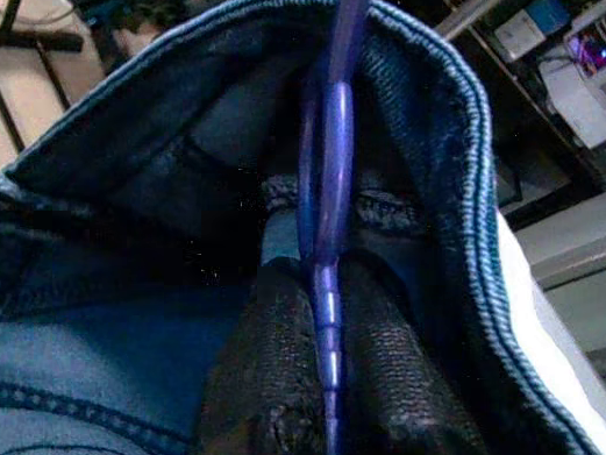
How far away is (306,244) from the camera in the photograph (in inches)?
3.60

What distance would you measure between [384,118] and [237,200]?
0.06 m

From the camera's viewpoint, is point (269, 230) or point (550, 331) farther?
point (550, 331)

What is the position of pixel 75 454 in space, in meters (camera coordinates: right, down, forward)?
(-0.063, 0.063, 0.125)

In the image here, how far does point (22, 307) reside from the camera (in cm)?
14.5

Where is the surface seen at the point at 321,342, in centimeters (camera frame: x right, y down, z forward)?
(0.3, 1.8, 7.3)

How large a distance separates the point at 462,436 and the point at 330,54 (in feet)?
0.20

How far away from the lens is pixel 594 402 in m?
0.57

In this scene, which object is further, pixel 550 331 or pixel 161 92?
pixel 550 331

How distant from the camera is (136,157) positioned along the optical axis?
0.372ft

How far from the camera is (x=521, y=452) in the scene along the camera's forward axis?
65mm

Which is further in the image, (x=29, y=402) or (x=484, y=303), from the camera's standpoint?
(x=29, y=402)

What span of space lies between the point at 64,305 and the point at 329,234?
0.10m

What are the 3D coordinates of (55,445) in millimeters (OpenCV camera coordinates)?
(-69, 61, 127)

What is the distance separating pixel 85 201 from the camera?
5.03 inches

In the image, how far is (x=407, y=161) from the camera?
0.09 meters

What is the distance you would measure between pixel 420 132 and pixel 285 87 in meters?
0.03

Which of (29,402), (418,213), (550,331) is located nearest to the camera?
(418,213)

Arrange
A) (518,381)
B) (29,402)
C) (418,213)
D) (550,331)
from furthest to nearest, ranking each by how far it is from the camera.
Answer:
1. (550,331)
2. (29,402)
3. (418,213)
4. (518,381)

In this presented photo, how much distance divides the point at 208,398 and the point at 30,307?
0.11 metres

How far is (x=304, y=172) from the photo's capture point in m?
0.10

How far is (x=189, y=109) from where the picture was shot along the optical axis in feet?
0.34

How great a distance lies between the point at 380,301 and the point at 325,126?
0.105 feet
